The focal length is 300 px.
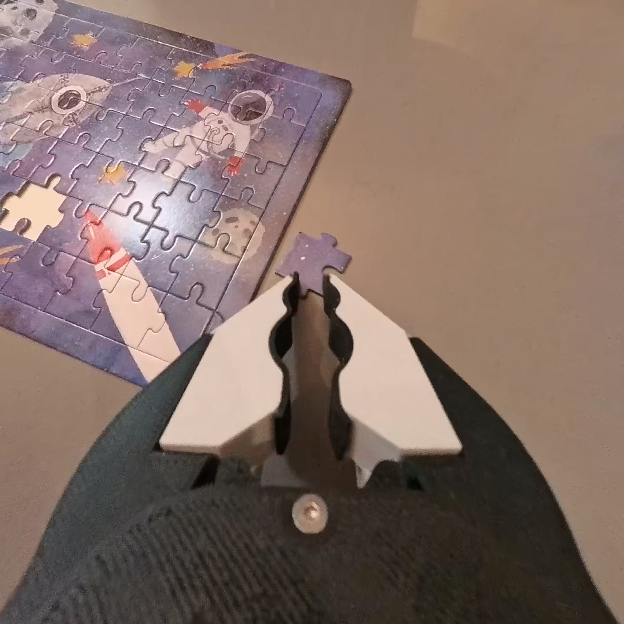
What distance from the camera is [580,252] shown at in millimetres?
161

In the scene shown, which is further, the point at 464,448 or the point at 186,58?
the point at 186,58

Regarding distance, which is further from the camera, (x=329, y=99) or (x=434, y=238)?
(x=329, y=99)

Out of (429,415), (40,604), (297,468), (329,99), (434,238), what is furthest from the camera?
(329,99)

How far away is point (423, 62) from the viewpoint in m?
0.197

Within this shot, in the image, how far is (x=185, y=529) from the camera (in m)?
0.049

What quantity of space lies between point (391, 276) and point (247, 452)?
118 millimetres

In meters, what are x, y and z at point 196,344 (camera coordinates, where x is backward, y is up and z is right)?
(-0.091, -0.010, -0.035)

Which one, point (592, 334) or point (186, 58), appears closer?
point (592, 334)

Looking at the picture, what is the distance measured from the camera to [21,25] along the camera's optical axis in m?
0.207

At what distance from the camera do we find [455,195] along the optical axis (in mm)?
171

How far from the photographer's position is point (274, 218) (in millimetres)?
168

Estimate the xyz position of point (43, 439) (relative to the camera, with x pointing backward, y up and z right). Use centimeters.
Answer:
(-13.9, -5.8, -12.2)

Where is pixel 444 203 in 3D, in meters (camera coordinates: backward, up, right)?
(-0.170, 0.062, 0.075)

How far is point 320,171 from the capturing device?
0.176 m

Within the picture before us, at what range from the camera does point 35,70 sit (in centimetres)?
19.6

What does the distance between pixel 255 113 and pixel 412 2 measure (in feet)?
0.487

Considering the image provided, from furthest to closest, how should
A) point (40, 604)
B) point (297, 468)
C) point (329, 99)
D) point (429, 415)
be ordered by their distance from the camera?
point (329, 99) > point (297, 468) > point (429, 415) > point (40, 604)

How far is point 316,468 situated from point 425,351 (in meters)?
0.081

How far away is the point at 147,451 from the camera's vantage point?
0.209 ft

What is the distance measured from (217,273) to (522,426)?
16.5cm

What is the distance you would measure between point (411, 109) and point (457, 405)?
0.624 ft

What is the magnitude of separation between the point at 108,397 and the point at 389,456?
13.7 cm
